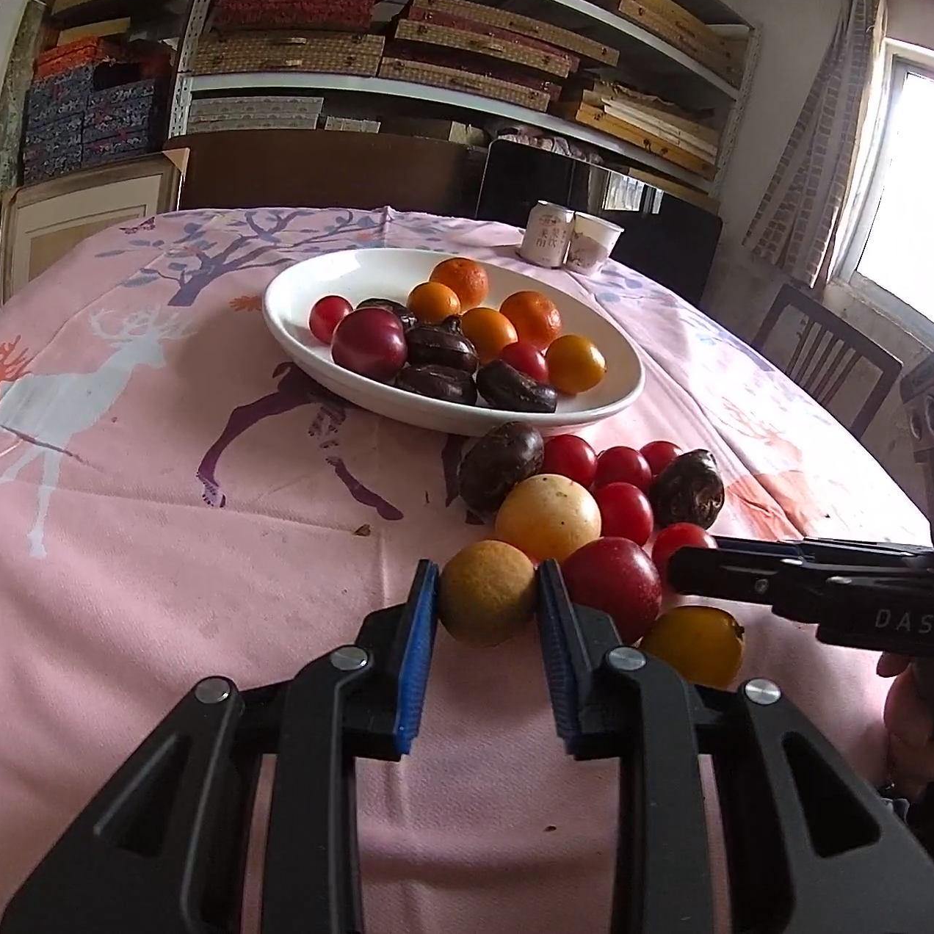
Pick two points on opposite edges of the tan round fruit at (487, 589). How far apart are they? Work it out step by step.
Real size ≈ 2.9 cm
Edges: (487, 540), (487, 646)
Size in pixels = 646 - 540 = 106 px
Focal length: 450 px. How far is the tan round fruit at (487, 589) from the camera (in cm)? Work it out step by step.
Distance = focal length · real size / size in pixels = 450 · 2.9 / 106 = 12.3 cm
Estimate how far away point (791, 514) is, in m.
0.251
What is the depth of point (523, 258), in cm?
60.3
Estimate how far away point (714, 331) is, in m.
0.523
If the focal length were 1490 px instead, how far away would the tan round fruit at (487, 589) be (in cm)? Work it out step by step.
Distance = focal length · real size / size in pixels = 1490 · 2.9 / 106 = 40.8 cm
